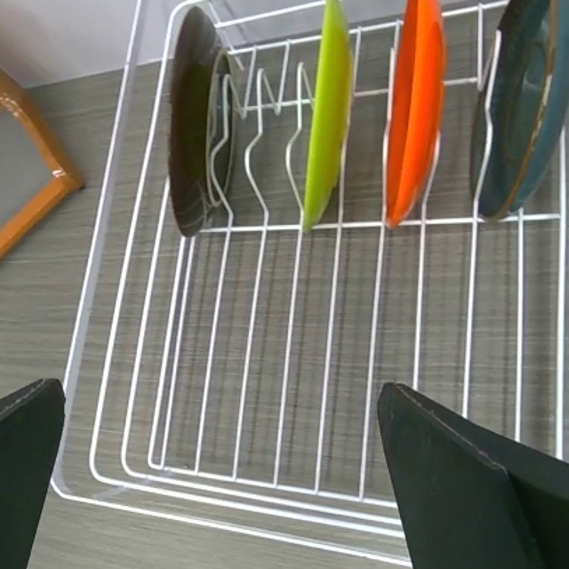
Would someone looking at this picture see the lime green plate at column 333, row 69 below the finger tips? no
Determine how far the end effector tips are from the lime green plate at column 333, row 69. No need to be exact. approximately 230 millimeters
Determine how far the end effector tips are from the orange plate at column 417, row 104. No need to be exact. approximately 209 millimeters
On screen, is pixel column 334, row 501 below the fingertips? yes
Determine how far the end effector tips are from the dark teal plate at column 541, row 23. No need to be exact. approximately 282 millimeters
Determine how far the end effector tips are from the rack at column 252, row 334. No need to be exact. approximately 285 millimeters
